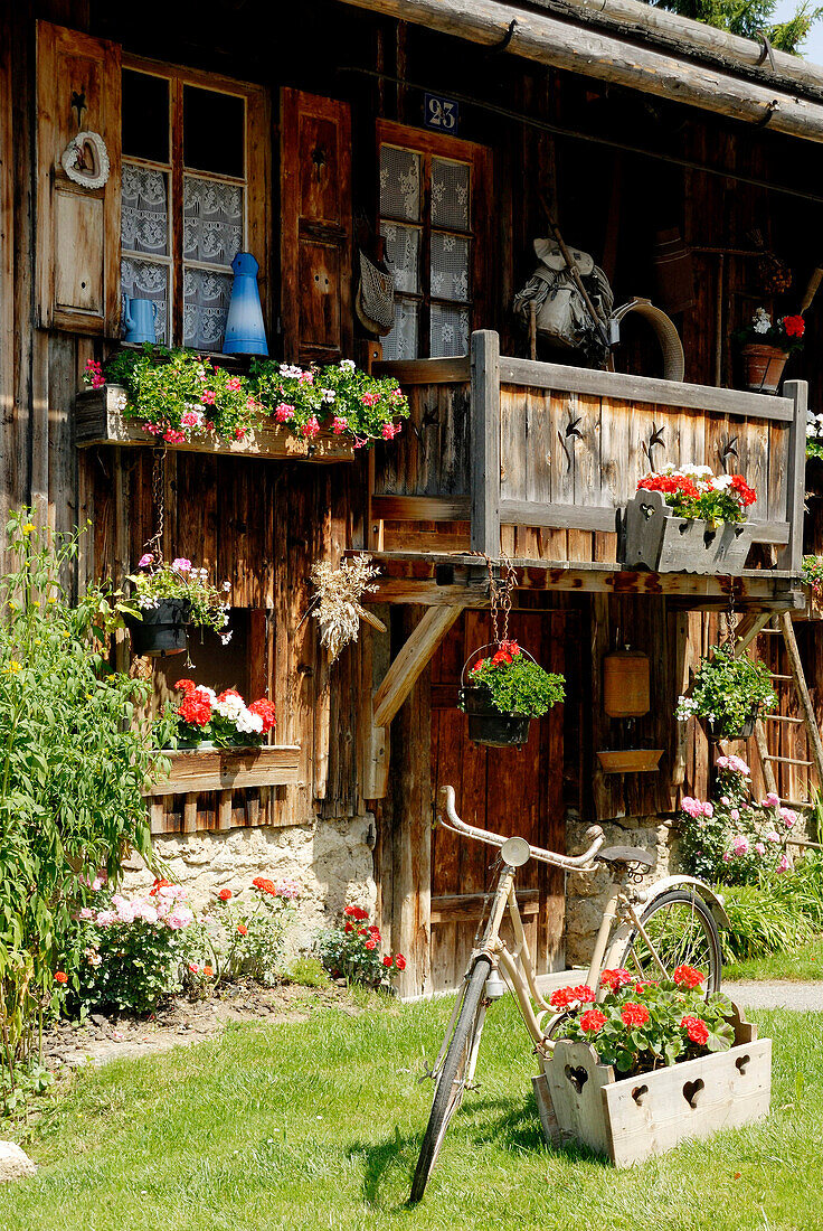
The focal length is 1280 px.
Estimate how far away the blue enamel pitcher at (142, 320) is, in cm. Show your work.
Endpoints: (140, 298), (140, 343)
Actual size ≈ 23.9 cm
Apparent size = 343 - 298 = 45 px
Depth = focal length × actual size / apparent size = 1280 × 23.9 / 45 = 679.8 cm
